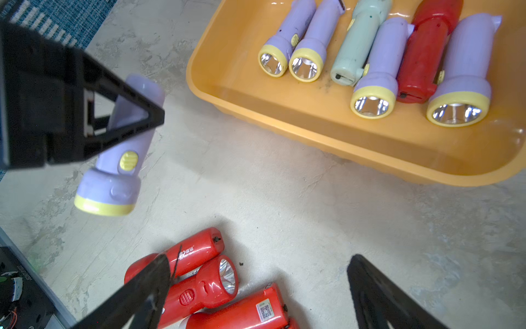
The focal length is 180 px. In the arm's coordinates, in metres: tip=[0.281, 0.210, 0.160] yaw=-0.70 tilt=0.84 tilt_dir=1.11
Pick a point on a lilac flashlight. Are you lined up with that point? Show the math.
Lilac flashlight: pixel (122, 153)
Where the gripper would land, going straight down: (291, 248)
Offset right in the picture: about -0.120 m
Offset up in the picture: about 0.074 m
Picture right, in the arm's axes = (cos(yaw), sin(yaw)) = (cos(-0.70), sin(-0.70)) = (0.765, -0.644)
Picture up, in the arm's axes = (-sin(yaw), cos(yaw)) = (0.644, 0.765)
Move = offset right * picture right + offset up * picture up = -0.120 * (0.765, -0.644) + 0.074 * (0.644, 0.765) = (-0.044, 0.134) m
Goal = tip + move = (0.281, 0.210) + (-0.044, 0.134) = (0.237, 0.344) m
Length of the move = sqrt((-0.044)^2 + 0.134^2) = 0.141 m
Lined up (within 0.02 m)? 0.141 >= 0.02, so no
